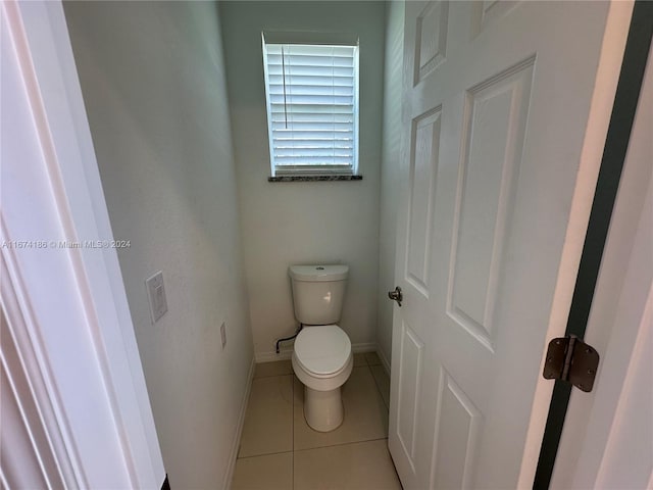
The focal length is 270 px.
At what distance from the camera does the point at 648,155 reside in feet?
1.27

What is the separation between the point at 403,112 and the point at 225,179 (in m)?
0.97

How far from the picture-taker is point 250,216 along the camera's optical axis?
1824 mm

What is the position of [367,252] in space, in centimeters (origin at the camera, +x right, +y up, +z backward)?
(30, -5, -197)

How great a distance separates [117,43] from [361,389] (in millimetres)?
2005

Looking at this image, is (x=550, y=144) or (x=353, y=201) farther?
(x=353, y=201)

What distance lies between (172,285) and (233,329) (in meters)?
0.74

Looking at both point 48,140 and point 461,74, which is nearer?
point 48,140

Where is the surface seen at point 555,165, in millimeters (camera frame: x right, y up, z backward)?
(394, 136, -472)

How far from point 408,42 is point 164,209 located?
100cm

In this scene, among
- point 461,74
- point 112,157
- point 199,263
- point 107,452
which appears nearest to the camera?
point 107,452

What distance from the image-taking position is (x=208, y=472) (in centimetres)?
104

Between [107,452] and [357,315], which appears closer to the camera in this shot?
[107,452]

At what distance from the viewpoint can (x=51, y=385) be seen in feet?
1.07

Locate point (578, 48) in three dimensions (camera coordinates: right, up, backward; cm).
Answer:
(39, 30, -43)

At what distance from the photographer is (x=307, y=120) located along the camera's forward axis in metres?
1.78

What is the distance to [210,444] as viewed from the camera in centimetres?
107

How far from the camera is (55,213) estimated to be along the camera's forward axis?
0.32 meters

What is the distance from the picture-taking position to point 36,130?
300mm

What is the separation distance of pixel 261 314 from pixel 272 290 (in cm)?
21

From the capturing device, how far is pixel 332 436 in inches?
59.6

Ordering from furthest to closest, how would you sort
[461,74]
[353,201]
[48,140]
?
[353,201]
[461,74]
[48,140]

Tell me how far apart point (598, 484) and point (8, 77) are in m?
1.00
